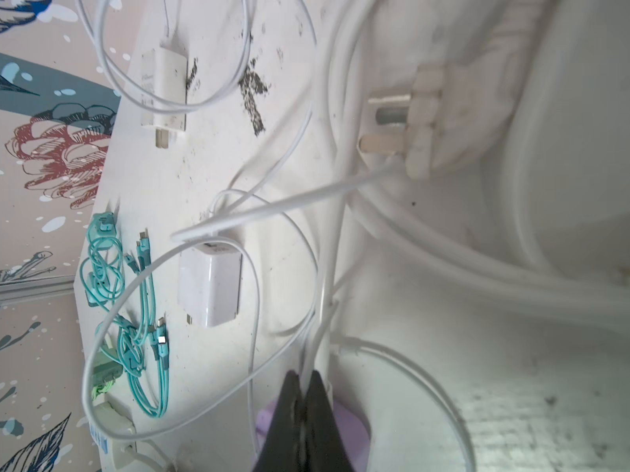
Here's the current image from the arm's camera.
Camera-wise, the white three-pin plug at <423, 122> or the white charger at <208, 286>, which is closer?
Going with the white three-pin plug.
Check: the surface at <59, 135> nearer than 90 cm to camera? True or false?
true
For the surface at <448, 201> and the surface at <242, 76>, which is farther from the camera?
The surface at <242, 76> is the more distant one.
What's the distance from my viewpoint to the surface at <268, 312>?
It's roughly 17.8 cm from the lens.
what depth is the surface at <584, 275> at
Depth: 8.3 cm.
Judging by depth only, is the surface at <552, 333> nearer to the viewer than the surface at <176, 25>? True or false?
true
